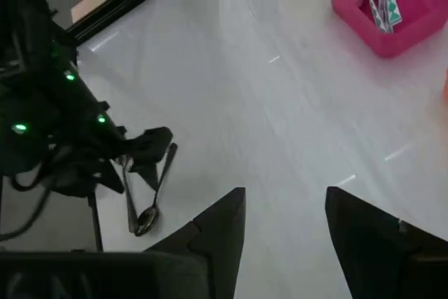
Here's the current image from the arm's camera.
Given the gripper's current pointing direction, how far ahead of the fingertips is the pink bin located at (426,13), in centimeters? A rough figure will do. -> 30 centimeters
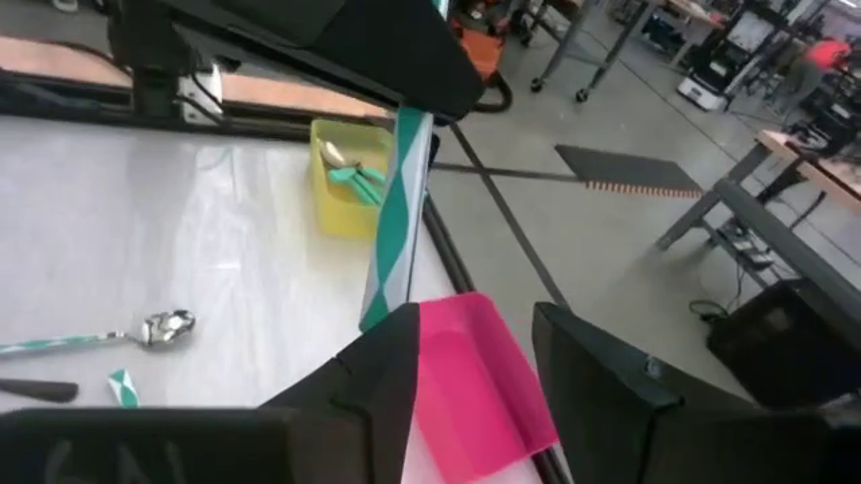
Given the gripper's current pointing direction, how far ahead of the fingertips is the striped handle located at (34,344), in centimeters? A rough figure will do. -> 22 centimeters
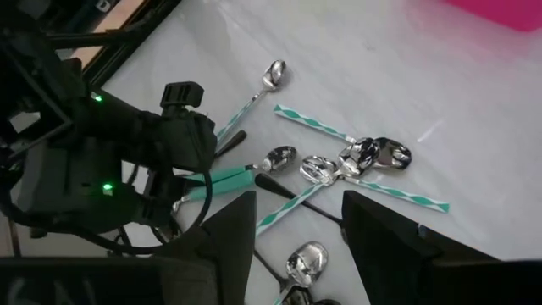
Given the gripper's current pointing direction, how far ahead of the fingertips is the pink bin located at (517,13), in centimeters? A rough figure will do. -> 25 centimeters
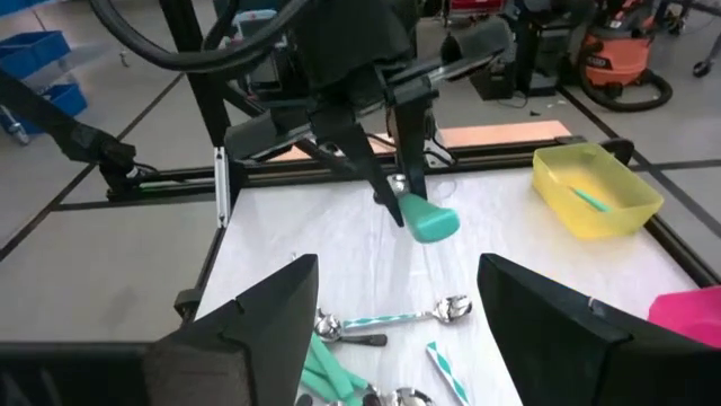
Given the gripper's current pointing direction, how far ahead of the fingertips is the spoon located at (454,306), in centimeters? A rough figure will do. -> 32 centimeters
